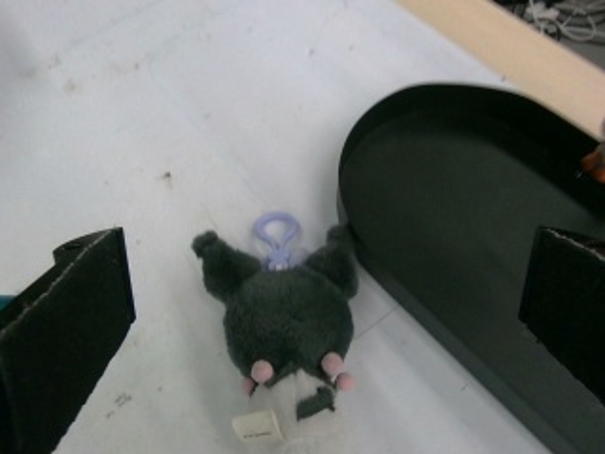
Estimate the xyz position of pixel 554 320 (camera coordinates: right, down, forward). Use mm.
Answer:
(52, 19, 87)

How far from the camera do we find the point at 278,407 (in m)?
0.171

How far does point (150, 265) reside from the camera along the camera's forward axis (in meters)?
0.253

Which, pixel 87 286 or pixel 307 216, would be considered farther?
pixel 307 216

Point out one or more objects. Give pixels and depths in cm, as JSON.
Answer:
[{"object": "black tray", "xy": [449, 199], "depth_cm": 27.3}, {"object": "plush toy", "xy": [286, 316], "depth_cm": 18.7}]

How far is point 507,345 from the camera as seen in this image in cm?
23.4

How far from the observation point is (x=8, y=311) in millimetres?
60

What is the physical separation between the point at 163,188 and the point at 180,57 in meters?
0.126

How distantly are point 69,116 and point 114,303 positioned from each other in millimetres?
285

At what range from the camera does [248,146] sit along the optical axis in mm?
291

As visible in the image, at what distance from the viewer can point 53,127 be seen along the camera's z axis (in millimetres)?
304

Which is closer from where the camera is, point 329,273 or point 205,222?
point 329,273

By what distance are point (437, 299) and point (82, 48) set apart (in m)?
0.346

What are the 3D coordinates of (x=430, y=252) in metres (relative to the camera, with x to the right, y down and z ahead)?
(0.078, 0.016, 0.257)

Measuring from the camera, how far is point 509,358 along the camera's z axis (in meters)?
0.231

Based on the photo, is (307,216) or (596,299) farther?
(307,216)

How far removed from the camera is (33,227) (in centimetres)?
26.6

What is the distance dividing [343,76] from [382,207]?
0.378 feet
